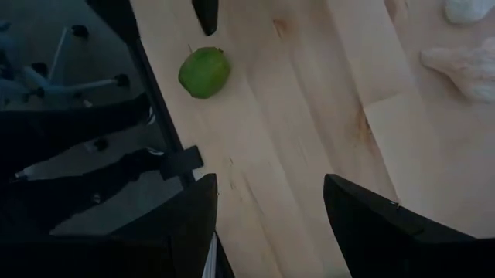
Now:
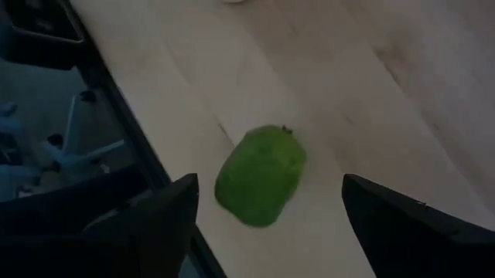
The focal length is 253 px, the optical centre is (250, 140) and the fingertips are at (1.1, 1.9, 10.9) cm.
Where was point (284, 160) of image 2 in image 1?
[215, 62]
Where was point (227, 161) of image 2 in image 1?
[186, 60]
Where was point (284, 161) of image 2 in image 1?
[215, 63]
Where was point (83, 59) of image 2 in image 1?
out of view
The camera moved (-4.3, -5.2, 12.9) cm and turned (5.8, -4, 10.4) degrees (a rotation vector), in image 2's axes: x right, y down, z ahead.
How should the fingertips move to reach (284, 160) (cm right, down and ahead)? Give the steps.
Match in image 1: (215, 62)
Lens distortion: small
Corrected for the turn = (215, 62) rotated by (-5.8, 4, -10.4) degrees = (223, 95)
Disparity in y = 95 − 160 = -65 px
Pixels from centre = 95 − 140 = -45 px
Depth = (focal length × move down − pixels from centre × move ahead) ÷ disparity = (253 × (-5.2) − (-45) × 12.9) ÷ (-65) = (-1315.6 − (-580.5)) ÷ (-65) = -735.1 ÷ (-65) = 11.3 cm
Right of the camera = (x − centre x) × depth ÷ focal length = (284 − 250) × 11.3 ÷ 253 = 1.5 cm
Down from the camera = (y − centre y) × depth ÷ focal length = (160 − 140) × 11.3 ÷ 253 = 0.9 cm
Offset = (right, down, depth) − fingertips = (1.5, 0.9, 11.3) − (1.1, 1.9, 10.9) = (0.4, -1.0, 0.4) cm
Between the fingers? maybe
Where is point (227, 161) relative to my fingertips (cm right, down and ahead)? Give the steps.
Match in image 1: (186, 60)
Lens distortion: small
Corrected for the turn = (186, 60) rotated by (-5.8, 4, -10.4) degrees = (195, 99)
Disparity in y = 99 − 161 = -62 px
Pixels from centre = 99 − 140 = -41 px
Depth = (focal length × move down − pixels from centre × move ahead) ÷ disparity = (253 × (-5.2) − (-41) × 12.9) ÷ (-62) = (-1315.6 − (-528.9)) ÷ (-62) = -786.7 ÷ (-62) = 12.7 cm
Right of the camera = (x − centre x) × depth ÷ focal length = (227 − 250) × 12.7 ÷ 253 = -1.2 cm
Down from the camera = (y − centre y) × depth ÷ focal length = (161 − 140) × 12.7 ÷ 253 = 1.1 cm
Offset = (right, down, depth) − fingertips = (-1.2, 1.1, 12.7) − (1.1, 1.9, 10.9) = (-2.3, -0.8, 1.8) cm
Between the fingers? no
